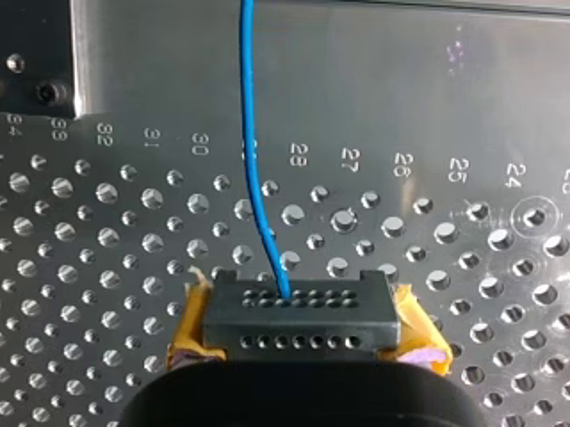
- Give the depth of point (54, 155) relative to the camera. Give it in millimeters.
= 228
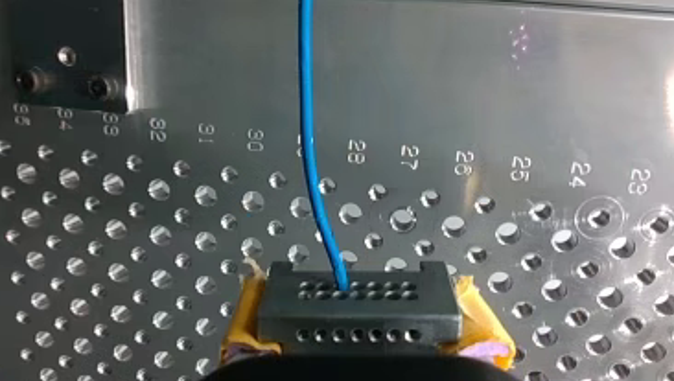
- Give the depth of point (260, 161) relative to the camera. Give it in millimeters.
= 218
